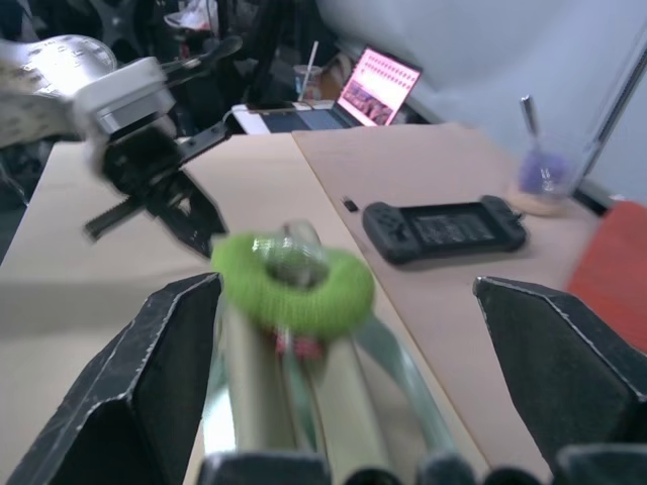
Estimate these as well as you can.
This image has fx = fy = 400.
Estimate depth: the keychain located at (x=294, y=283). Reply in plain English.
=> That's 0.209 metres.
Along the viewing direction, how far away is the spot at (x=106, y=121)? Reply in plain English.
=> It's about 0.224 metres away.
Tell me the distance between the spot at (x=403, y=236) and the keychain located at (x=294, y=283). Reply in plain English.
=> Just about 0.281 metres.
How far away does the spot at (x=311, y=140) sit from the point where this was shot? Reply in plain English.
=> About 0.729 metres from the camera.
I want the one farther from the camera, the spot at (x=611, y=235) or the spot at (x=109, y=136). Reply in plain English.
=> That's the spot at (x=611, y=235).
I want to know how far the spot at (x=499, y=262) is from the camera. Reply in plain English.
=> About 0.497 metres.
